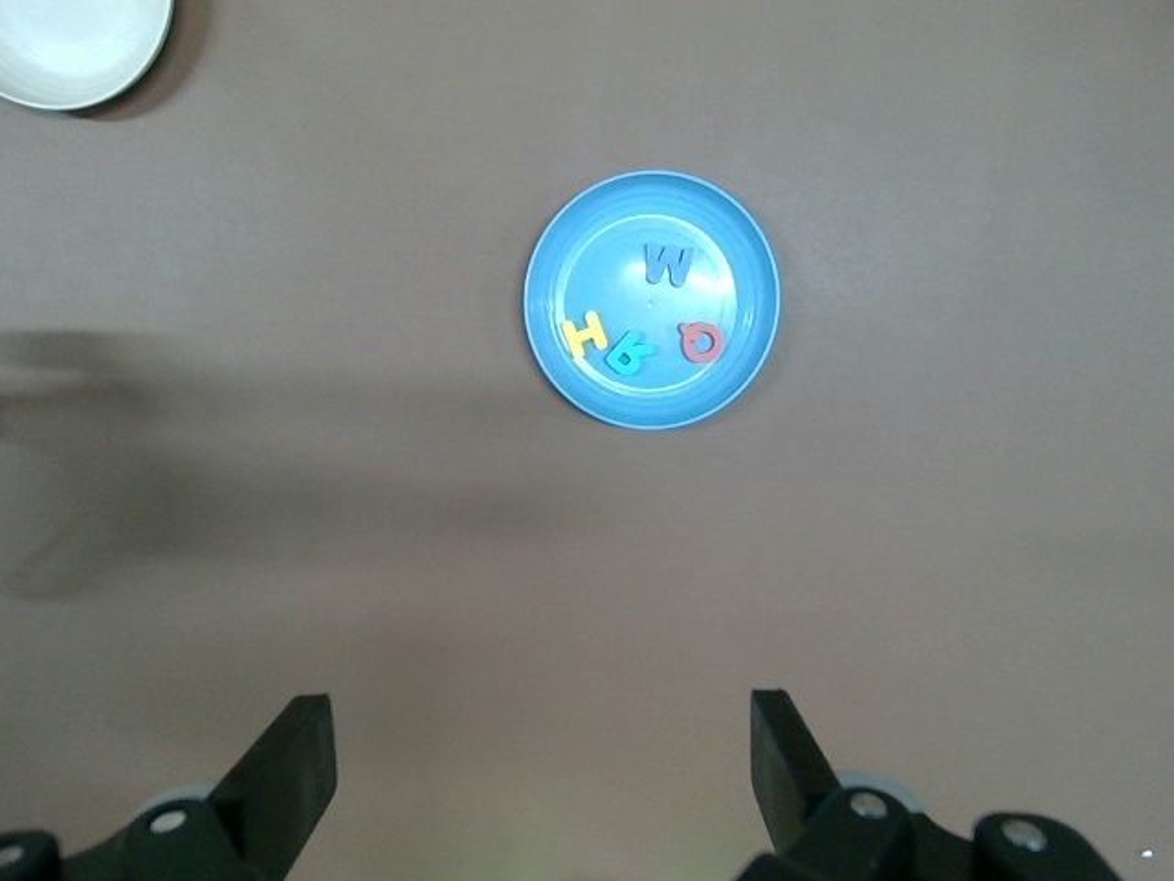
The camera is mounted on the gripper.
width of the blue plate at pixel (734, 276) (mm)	198
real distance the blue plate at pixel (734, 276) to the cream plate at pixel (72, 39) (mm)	552
